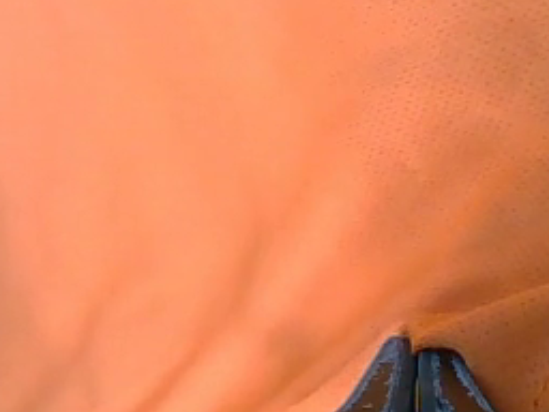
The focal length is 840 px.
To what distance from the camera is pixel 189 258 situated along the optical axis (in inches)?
9.33

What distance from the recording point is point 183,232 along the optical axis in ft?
0.777

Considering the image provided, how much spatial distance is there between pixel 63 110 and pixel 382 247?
0.407ft

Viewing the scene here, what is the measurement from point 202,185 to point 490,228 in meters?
0.095

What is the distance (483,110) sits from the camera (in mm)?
153

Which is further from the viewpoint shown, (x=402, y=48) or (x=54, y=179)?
(x=54, y=179)

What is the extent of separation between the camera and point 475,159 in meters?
0.156

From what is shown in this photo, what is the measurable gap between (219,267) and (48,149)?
7.9cm

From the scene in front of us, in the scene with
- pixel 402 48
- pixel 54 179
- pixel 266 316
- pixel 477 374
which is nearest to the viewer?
pixel 477 374

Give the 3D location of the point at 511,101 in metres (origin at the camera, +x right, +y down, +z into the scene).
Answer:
(0.043, -0.019, 0.148)

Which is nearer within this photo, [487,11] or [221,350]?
[487,11]

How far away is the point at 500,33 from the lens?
147 mm

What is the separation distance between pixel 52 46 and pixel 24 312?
10.1cm

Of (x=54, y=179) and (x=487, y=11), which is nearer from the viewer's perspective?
(x=487, y=11)

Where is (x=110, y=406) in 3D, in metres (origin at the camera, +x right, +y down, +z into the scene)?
(-0.052, 0.066, 0.287)

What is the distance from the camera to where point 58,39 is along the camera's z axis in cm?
25.6

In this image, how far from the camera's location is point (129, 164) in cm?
24.8

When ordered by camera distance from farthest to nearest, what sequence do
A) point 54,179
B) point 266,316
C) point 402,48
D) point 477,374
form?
point 54,179 > point 266,316 > point 402,48 > point 477,374

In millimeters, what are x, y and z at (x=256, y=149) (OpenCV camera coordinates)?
(-4, -14, 208)

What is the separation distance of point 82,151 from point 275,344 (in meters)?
0.087

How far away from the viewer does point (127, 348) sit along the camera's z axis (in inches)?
10.69

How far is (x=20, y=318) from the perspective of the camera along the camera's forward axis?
316 mm
